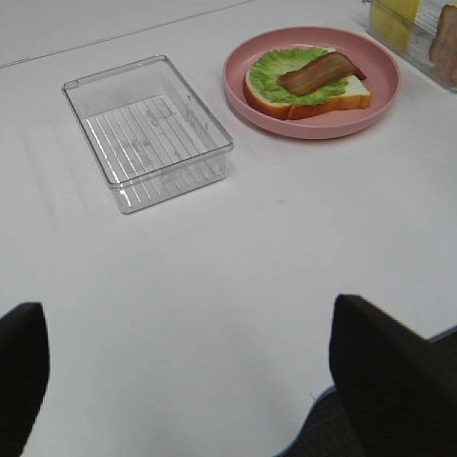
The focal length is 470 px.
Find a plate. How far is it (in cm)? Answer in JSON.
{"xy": [334, 124], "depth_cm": 54.1}
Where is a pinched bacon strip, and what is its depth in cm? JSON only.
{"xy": [332, 66], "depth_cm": 56.4}
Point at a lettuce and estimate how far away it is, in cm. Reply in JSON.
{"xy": [275, 62], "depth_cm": 59.3}
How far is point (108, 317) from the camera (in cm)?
40.0
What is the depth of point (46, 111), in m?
0.596
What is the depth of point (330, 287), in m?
0.408
